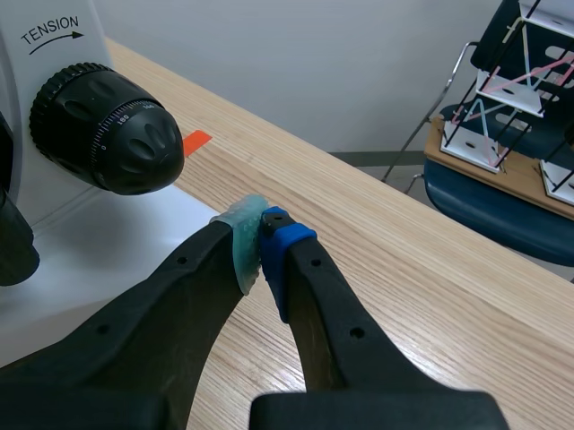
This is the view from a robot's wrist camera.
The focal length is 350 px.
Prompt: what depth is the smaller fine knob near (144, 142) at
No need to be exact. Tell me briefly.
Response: 6 in.

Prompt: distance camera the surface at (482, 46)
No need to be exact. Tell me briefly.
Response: 37 in, roughly.

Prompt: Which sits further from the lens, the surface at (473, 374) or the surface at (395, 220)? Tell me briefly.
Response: The surface at (395, 220) is more distant.

